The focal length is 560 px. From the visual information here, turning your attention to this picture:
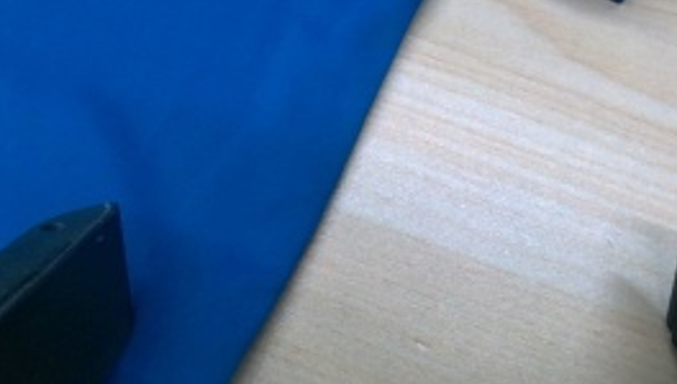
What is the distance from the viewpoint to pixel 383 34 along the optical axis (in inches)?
4.89

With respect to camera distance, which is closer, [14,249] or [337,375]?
[14,249]

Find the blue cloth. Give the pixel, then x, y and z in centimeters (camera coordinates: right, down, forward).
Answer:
(62, 34), at (-6.3, -3.6, 12.8)

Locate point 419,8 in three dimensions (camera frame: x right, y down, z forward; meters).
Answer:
(0.019, -0.043, 0.131)

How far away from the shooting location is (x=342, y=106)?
0.116 m

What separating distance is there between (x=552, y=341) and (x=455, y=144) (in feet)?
0.139

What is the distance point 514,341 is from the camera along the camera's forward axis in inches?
3.79

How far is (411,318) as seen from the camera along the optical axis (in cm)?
9.9

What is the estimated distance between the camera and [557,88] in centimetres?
12.0

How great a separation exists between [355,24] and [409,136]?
0.031 metres

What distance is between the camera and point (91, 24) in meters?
0.129

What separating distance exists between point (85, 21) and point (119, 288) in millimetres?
78

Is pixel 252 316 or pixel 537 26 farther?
pixel 537 26

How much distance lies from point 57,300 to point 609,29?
0.125 m

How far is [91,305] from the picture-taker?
0.072 metres

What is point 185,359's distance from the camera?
0.310ft

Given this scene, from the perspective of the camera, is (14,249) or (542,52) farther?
(542,52)

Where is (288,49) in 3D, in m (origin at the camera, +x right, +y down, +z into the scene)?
(-0.011, -0.032, 0.124)
